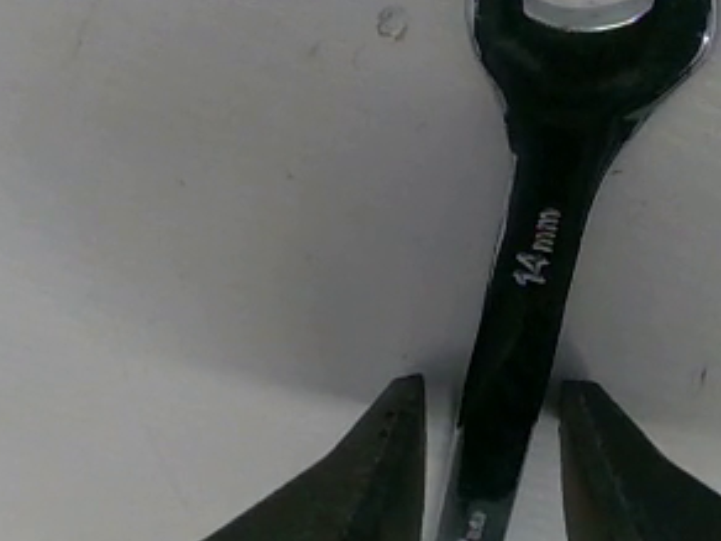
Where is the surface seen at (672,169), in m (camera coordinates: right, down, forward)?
(0.039, -0.013, 0.116)

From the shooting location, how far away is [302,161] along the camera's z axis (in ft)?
0.413

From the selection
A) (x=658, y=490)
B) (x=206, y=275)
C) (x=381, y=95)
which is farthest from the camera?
(x=206, y=275)

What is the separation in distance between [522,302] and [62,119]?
0.064 metres

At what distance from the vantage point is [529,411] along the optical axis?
0.461ft

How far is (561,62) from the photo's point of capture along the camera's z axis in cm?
10.9

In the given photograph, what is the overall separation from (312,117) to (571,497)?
6.1cm

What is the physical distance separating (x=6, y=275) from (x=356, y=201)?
0.054 metres

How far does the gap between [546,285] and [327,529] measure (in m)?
0.051

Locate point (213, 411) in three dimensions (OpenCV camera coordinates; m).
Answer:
(-0.022, 0.022, 0.154)

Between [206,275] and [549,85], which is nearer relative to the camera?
[549,85]

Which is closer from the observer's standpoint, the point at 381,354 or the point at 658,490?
the point at 658,490

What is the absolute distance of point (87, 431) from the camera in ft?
0.530

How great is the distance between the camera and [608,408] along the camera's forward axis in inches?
4.92

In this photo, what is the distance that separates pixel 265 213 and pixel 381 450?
0.037 m

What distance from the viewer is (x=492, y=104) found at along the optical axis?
0.381 feet

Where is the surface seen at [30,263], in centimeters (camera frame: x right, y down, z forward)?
(-4.6, -0.1, 14.4)

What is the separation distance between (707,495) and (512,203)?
45mm

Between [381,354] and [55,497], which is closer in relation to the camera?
[381,354]

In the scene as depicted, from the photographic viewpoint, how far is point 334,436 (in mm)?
152

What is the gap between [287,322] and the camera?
0.141 meters

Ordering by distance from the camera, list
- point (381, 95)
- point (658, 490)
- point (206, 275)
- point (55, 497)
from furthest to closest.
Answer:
1. point (55, 497)
2. point (206, 275)
3. point (381, 95)
4. point (658, 490)

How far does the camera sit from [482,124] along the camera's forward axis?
11.8 cm
